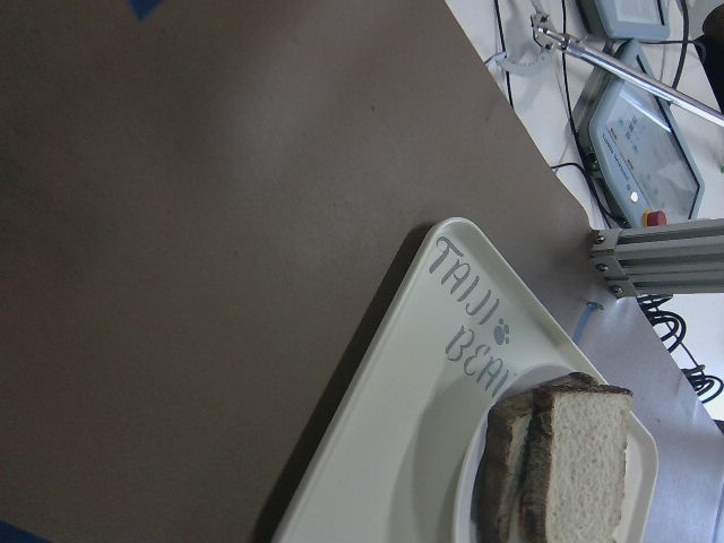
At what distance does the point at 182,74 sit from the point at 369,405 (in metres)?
0.202

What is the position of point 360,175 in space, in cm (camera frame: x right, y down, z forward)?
(-0.1, -5.8, 31.2)

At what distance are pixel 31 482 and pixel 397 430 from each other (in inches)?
7.55

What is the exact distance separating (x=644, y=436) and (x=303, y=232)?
439 mm

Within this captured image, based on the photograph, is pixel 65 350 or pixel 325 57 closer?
pixel 65 350

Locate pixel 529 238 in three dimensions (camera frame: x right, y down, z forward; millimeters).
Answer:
(133, -29, 418)

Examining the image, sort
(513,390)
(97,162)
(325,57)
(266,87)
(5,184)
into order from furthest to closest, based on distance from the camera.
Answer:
(513,390) > (325,57) > (266,87) > (97,162) > (5,184)

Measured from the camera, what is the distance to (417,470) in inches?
13.05

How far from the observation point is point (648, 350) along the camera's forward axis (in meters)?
0.551

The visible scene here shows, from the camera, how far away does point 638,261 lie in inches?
17.67

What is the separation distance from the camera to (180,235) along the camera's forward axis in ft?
0.798

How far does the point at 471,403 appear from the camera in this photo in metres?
0.366

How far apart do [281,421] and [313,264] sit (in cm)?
8.5

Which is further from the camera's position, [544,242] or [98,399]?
[544,242]

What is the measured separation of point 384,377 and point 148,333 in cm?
14.0

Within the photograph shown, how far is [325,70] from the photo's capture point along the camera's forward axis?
298mm

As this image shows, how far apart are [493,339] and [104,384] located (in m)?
0.262

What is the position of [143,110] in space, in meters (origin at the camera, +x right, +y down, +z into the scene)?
(-0.098, -0.073, 0.234)

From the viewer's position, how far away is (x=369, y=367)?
30.5 centimetres

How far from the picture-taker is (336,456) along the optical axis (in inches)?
11.48

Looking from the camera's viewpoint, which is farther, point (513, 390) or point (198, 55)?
point (513, 390)

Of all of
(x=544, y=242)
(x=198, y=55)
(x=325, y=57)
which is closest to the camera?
(x=198, y=55)

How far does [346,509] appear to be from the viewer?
0.295 meters
